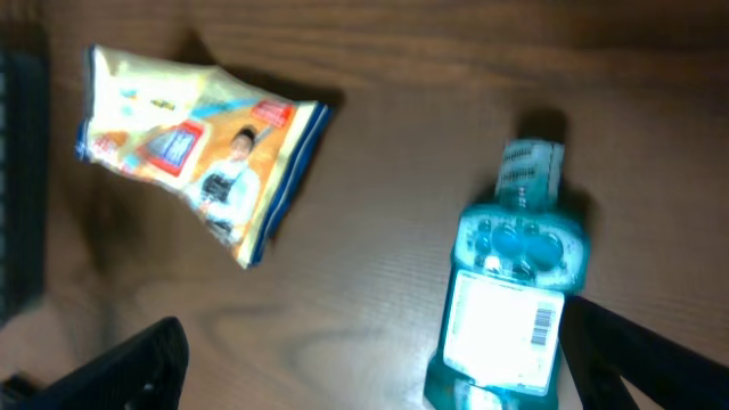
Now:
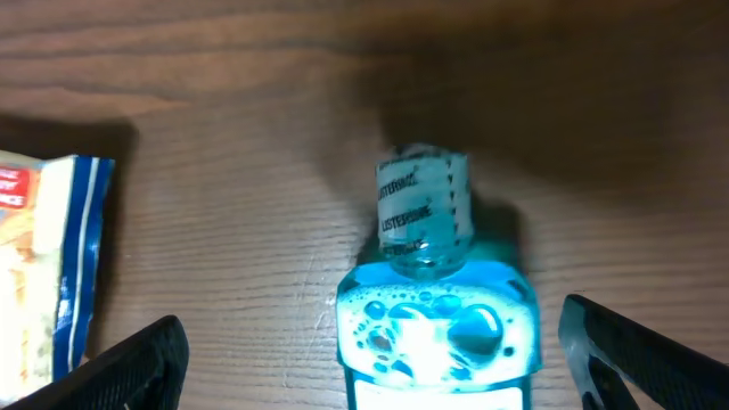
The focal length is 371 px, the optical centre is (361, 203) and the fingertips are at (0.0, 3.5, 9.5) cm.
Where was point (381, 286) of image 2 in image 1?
[492, 210]
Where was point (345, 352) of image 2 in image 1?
[458, 248]
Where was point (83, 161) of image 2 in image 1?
[319, 105]
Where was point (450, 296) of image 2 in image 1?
[534, 224]
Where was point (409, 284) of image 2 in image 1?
[510, 213]
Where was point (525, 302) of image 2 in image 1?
[581, 238]
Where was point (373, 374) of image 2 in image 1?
[472, 266]
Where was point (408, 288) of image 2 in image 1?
[509, 215]
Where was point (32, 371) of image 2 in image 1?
[251, 227]
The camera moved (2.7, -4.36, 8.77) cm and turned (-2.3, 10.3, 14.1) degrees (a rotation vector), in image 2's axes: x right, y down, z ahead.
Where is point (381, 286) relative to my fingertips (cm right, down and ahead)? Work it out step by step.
Match in image 1: (492, 210)
Lens distortion: small
Without the rotation = (492, 210) rotated by (2.3, -10.3, -14.1) degrees = (418, 172)
Disparity in y = 172 - 286 = -114 px
Pixels from centre = 172 - 203 = -31 px
Depth = (focal length * move down - pixels from centre * move ahead) / disparity = (371 * (-4.36) - (-31) * 8.77) / (-114) = (-1617.56 - (-271.87)) / (-114) = -1345.69 / (-114) = 11.8 cm
Right of the camera = (x - centre x) * depth / focal length = (381 - 361) * 11.8 / 371 = 0.6 cm
Down from the camera = (y - centre y) * depth / focal length = (286 - 203) * 11.8 / 371 = 2.6 cm
From the fingertips = (right, down, depth) - fingertips = (0.6, 2.6, 11.8) - (0.0, 3.5, 9.5) = (0.6, -0.9, 2.3) cm
Between the fingers? no
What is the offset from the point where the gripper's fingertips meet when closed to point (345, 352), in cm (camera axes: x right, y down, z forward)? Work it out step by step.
Match in image 1: (458, 248)
Lens distortion: small
Without the rotation = (458, 248) rotated by (2.3, -10.3, -14.1) degrees = (396, 216)
Disparity in y = 216 - 352 = -136 px
Pixels from centre = 216 - 203 = 13 px
Depth = (focal length * move down - pixels from centre * move ahead) / disparity = (371 * (-4.36) - 13 * 8.77) / (-136) = (-1617.56 - 114.01) / (-136) = -1731.57 / (-136) = 12.7 cm
Right of the camera = (x - centre x) * depth / focal length = (345 - 361) * 12.7 / 371 = -0.5 cm
Down from the camera = (y - centre y) * depth / focal length = (352 - 203) * 12.7 / 371 = 5.1 cm
From the fingertips = (right, down, depth) - fingertips = (-0.5, 5.1, 12.7) - (0.0, 3.5, 9.5) = (-0.5, 1.6, 3.2) cm
Between the fingers? no
